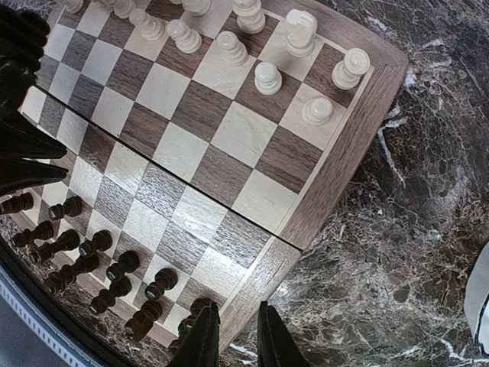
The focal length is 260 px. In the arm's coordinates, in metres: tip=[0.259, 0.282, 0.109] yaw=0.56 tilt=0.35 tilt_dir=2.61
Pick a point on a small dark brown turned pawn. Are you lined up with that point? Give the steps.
Small dark brown turned pawn: pixel (72, 208)
Where the gripper would land: (256, 250)
Gap right in the picture ≈ -0.142 m
Gap up in the picture ≈ 0.023 m
Picture right, in the arm's axes = (cos(yaw), sin(yaw)) = (cos(0.56), sin(0.56)) = (0.847, 0.531)
Picture up, in the arm's axes = (-sin(yaw), cos(yaw)) = (-0.531, 0.847)
Move = gap right × picture right + gap up × picture up = -0.142 × (0.847, 0.531) + 0.023 × (-0.531, 0.847) = (-0.132, -0.056) m
New position = tip + move = (0.259, 0.282) + (-0.132, -0.056) = (0.127, 0.226) m
Distance to move = √((-0.132)² + (-0.056)²) = 0.143 m
Lined up (within 0.02 m)? 0.143 ≥ 0.02, so no
